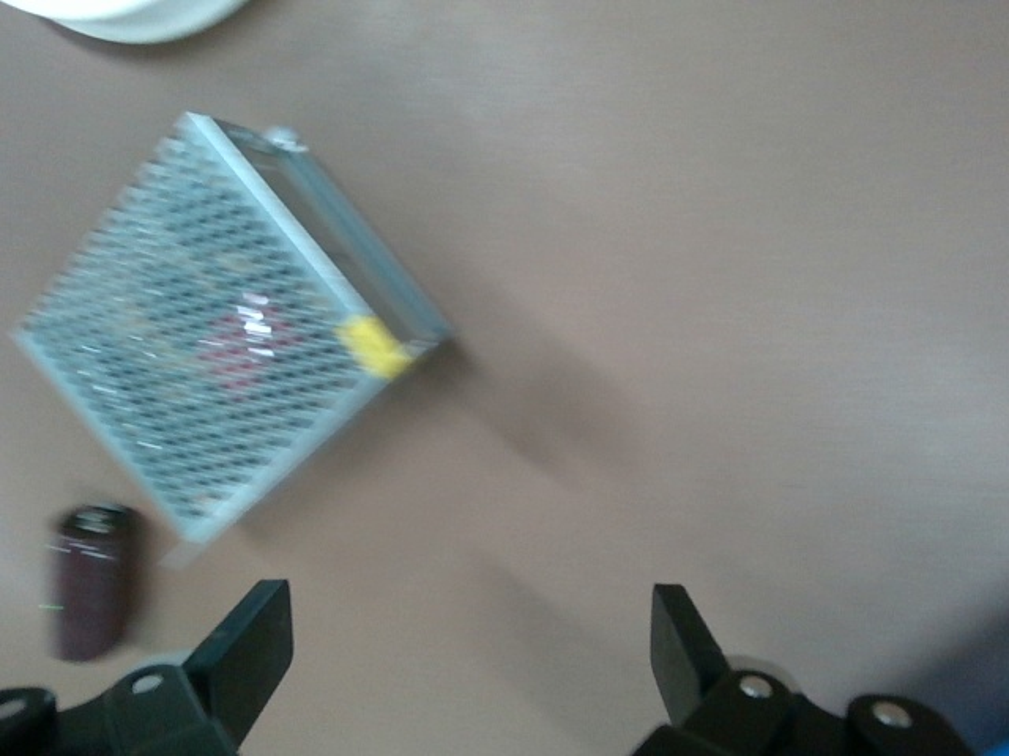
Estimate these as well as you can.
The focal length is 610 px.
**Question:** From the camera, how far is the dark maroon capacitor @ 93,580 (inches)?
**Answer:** 9.9 in

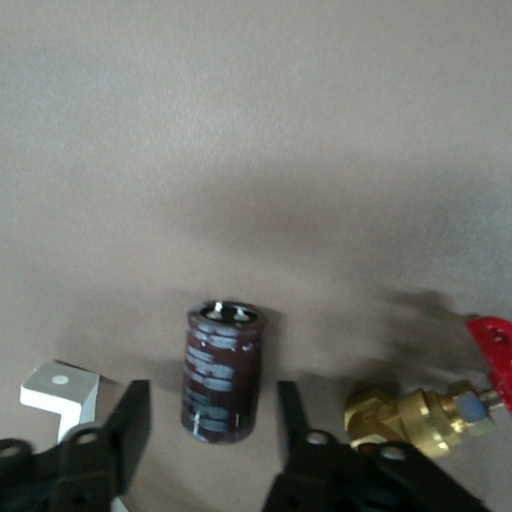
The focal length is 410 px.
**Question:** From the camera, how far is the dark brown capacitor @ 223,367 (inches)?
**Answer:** 5.7 in

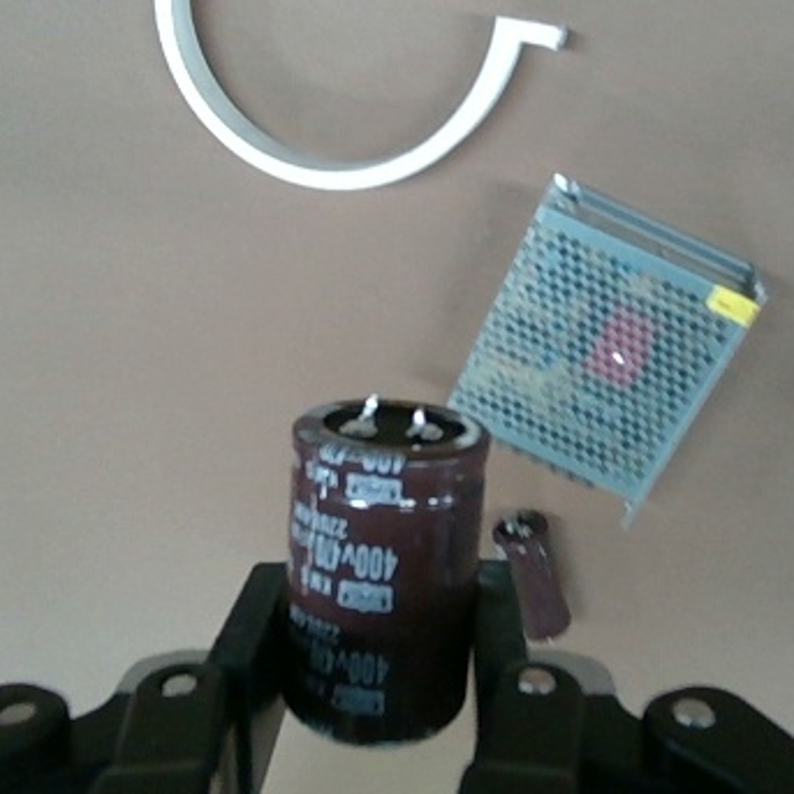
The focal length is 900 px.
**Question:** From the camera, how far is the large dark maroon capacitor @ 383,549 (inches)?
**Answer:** 5.0 in

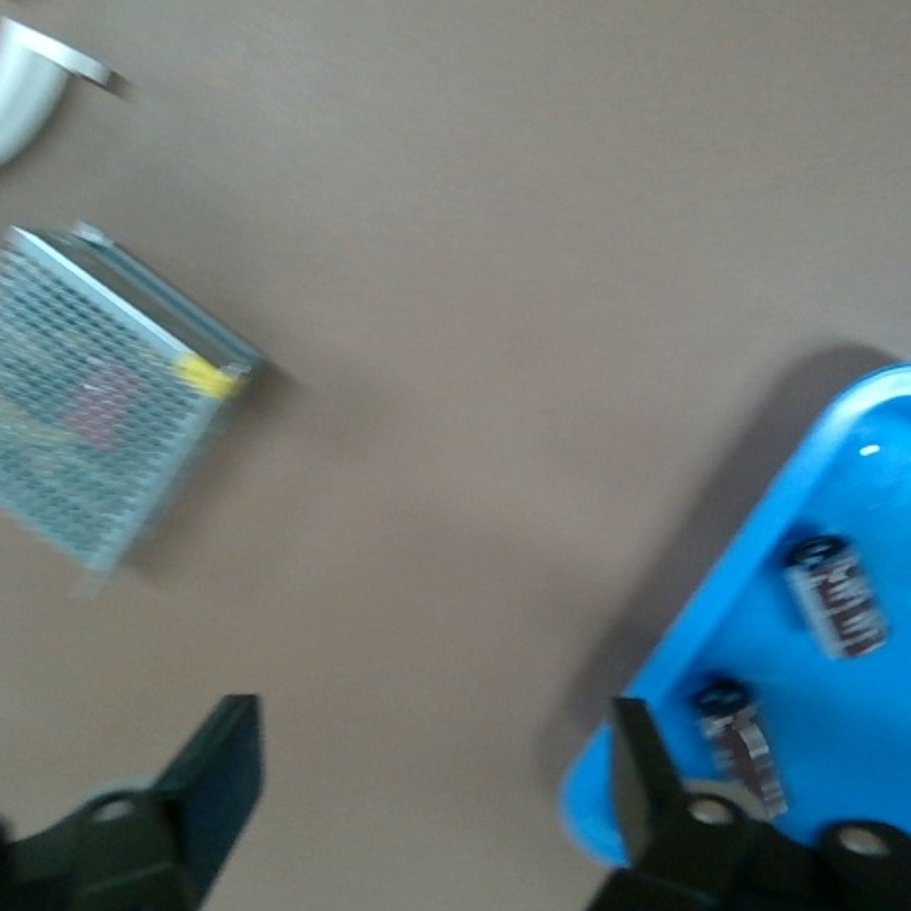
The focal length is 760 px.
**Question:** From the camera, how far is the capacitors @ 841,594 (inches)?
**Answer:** 12.2 in

